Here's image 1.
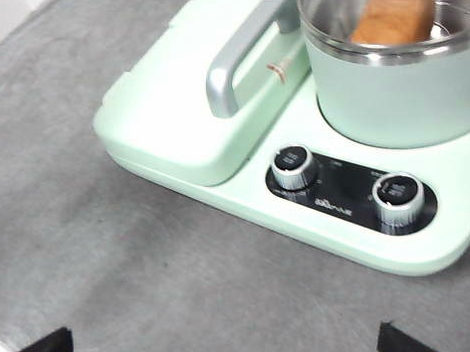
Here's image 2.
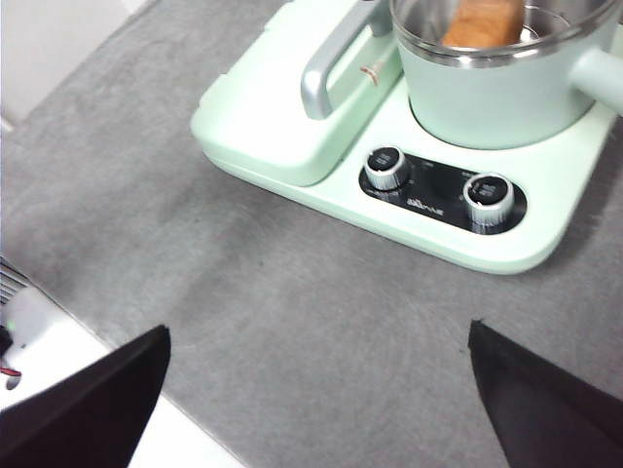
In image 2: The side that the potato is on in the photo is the right.
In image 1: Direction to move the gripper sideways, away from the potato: left.
